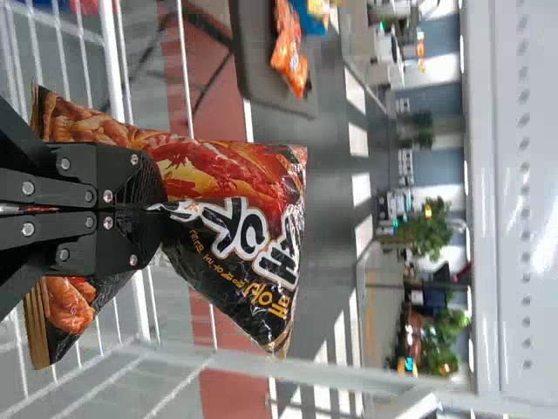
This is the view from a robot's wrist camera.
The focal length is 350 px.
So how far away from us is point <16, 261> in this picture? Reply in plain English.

107 mm.

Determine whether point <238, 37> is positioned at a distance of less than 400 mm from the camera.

No

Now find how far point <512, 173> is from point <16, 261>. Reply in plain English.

Just about 273 mm.

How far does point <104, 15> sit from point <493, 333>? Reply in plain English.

Approximately 471 mm.

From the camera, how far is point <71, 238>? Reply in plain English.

It's 121 mm away.

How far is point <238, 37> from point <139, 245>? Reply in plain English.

Roughly 1012 mm in a straight line.

